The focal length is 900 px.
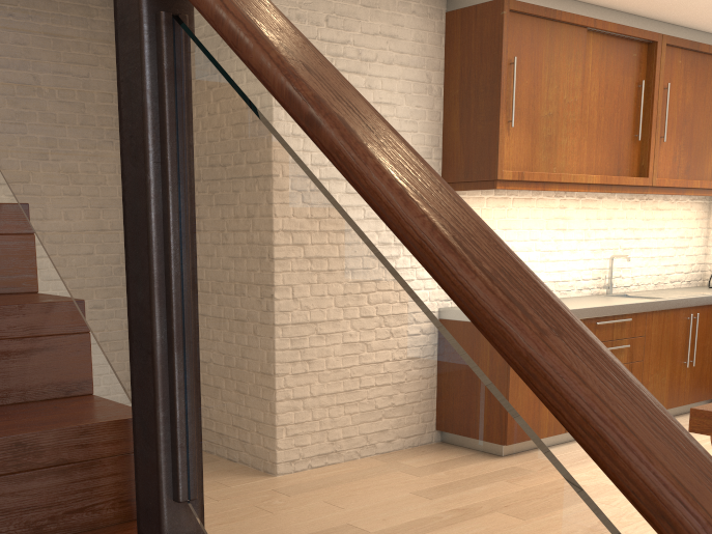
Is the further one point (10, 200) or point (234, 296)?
point (10, 200)

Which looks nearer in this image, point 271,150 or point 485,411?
point 485,411

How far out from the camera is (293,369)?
1177 mm

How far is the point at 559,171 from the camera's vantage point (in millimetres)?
6046

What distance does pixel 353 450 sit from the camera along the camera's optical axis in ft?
3.58

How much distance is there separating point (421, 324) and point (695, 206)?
24.8 feet

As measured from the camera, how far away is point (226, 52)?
537 cm

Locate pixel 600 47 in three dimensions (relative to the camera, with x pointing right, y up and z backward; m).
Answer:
(1.59, 1.41, -6.33)

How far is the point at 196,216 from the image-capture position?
1.34m

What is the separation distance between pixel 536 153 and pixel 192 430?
4.80 meters

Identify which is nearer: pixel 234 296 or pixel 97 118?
pixel 234 296

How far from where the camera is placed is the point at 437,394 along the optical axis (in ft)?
3.23

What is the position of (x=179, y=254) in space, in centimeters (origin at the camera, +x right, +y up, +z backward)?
(-27, 2, -138)

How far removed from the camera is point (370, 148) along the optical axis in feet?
3.34

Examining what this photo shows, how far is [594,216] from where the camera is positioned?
706 cm

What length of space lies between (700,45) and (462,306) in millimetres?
6735

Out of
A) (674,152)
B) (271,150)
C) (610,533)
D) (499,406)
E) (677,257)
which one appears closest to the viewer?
(610,533)

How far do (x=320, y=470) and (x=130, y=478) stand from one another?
0.55 metres

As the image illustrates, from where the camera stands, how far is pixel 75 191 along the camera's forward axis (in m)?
1.65

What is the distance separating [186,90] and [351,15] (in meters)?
4.22

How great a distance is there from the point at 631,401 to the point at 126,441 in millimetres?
993

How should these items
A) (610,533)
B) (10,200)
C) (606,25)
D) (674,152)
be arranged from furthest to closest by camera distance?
1. (674,152)
2. (606,25)
3. (10,200)
4. (610,533)

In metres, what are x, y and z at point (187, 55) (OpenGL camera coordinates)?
(-0.24, 0.30, -1.34)
